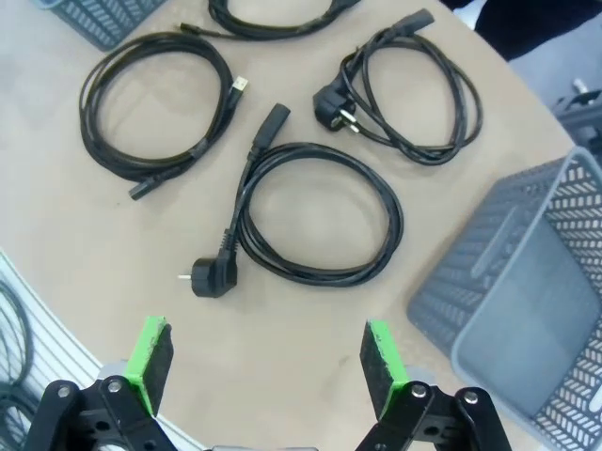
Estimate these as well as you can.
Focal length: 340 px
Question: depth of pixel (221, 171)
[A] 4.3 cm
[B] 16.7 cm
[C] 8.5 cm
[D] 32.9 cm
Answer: D

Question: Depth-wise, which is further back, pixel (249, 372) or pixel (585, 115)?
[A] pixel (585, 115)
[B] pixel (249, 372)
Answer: A

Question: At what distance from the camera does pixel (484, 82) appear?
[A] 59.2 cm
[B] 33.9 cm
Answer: B

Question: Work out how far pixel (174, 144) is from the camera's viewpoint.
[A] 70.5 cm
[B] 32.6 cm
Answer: B

